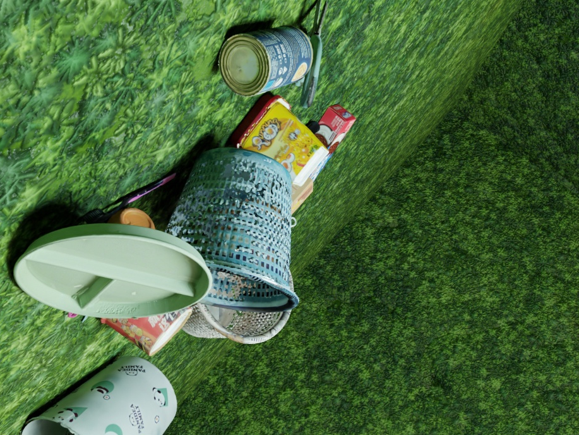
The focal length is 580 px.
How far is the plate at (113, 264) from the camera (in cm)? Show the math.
Opposite edges: (15, 264), (211, 277)
Actual span across the line of sight ~ 23.5 cm
Span in pixels = sqrt((211 - 15)**2 + (277 - 264)**2) = 196 px
Distance = focal length * actual span / span in pixels = 580 * 23.5 / 196 = 69.5 cm
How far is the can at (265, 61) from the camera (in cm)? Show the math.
Opposite edges: (220, 72), (311, 45)
Actual span across the line of sight ~ 11.9 cm
Span in pixels = sqrt((311 - 220)**2 + (72 - 45)**2) = 95 px
Distance = focal length * actual span / span in pixels = 580 * 11.9 / 95 = 72.7 cm
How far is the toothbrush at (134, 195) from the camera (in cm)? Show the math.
Opposite edges: (80, 219), (176, 175)
Actual span across the line of sight ~ 14.2 cm
Span in pixels = sqrt((176 - 80)**2 + (219 - 175)**2) = 106 px
Distance = focal length * actual span / span in pixels = 580 * 14.2 / 106 = 77.7 cm
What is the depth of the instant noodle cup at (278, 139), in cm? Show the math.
Opposite edges: (246, 114), (316, 169)
Actual span across the line of sight ~ 14.4 cm
Span in pixels = sqrt((316 - 246)**2 + (169 - 114)**2) = 89 px
Distance = focal length * actual span / span in pixels = 580 * 14.4 / 89 = 93.8 cm
